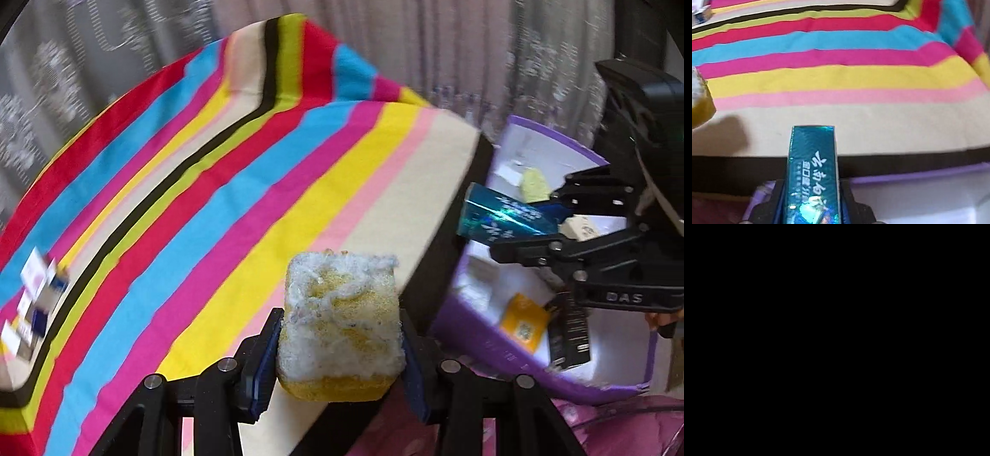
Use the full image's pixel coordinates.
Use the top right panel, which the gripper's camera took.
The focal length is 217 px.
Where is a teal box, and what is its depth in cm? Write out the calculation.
Position in the image: (812, 189)
Endpoints: (785, 190), (839, 190)
Span in pixels = 839 - 785 = 54 px
Physical span ≈ 2.4 cm
Depth = focal length * physical span / span in pixels = 217 * 2.4 / 54 = 9.6 cm
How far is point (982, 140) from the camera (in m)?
0.161
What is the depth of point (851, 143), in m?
0.178
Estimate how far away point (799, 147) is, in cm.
10.9
